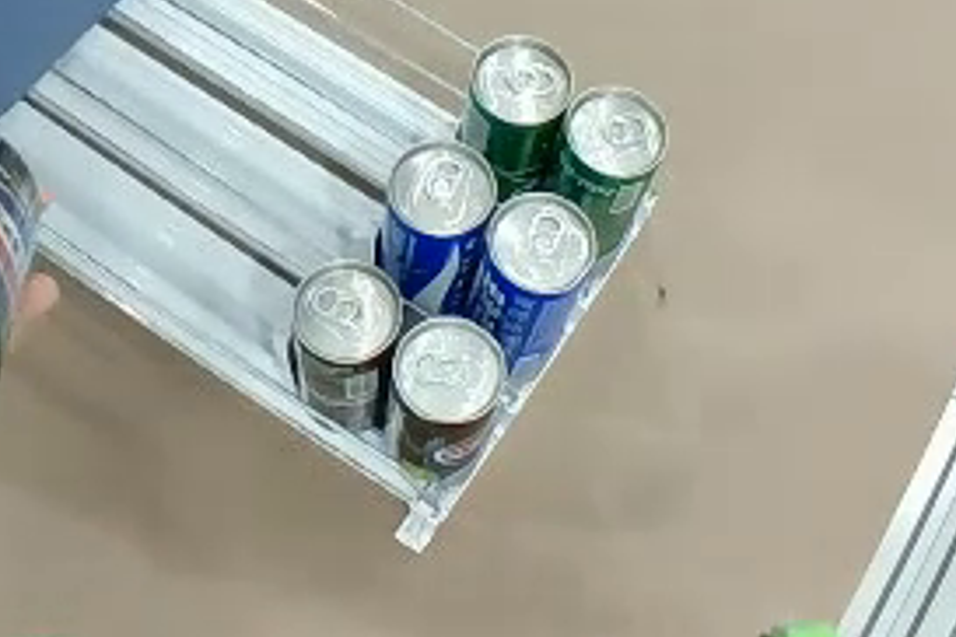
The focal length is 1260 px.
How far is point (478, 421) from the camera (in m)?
0.576
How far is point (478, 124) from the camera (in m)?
0.629
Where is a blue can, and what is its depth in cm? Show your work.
Location: (541, 246)
Edges: (485, 261), (577, 304)
Apparent span = sqrt((577 - 485)**2 + (304 - 261)**2) = 102 px
Actual span ~ 4.7 cm
Depth = focal length * actual span / apparent span = 1260 * 4.7 / 102 = 58.1 cm
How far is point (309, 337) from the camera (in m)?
0.575
